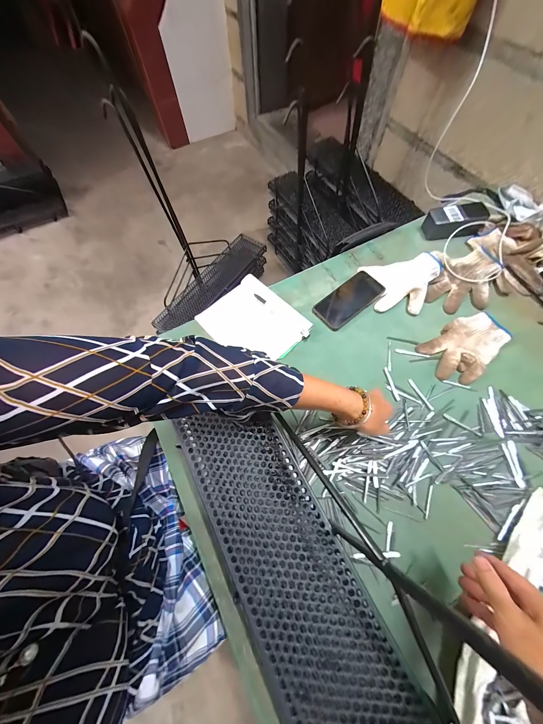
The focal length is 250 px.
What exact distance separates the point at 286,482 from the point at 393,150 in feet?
4.065

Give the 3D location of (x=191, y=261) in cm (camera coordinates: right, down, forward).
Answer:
(-34.4, -43.0, 107.2)

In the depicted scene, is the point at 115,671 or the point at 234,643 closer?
the point at 115,671

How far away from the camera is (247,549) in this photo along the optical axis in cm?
33.2

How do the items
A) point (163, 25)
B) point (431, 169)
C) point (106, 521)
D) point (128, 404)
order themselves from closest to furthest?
point (128, 404) → point (106, 521) → point (431, 169) → point (163, 25)

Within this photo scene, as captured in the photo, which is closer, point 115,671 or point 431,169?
point 115,671

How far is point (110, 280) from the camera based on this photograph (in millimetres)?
1428

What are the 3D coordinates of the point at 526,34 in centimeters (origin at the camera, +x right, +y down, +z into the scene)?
(57.0, -73.4, 55.9)

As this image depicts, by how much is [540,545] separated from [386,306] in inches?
17.65

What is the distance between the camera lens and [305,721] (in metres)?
0.268

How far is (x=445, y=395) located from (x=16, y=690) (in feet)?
1.999

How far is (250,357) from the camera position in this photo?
0.291 meters

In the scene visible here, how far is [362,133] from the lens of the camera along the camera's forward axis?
3.372 ft

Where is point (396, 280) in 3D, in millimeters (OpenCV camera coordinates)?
(285, -187, 570)

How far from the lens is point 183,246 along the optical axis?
988 millimetres

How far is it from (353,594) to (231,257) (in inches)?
49.19

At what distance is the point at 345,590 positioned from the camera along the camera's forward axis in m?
0.314

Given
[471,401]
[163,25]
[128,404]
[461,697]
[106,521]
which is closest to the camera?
[128,404]

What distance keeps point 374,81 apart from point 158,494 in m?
1.442

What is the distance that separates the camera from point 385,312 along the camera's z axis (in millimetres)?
555

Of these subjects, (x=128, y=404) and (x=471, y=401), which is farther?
(x=471, y=401)

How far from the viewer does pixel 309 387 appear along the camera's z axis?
1.020 ft

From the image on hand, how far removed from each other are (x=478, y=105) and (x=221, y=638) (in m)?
1.286
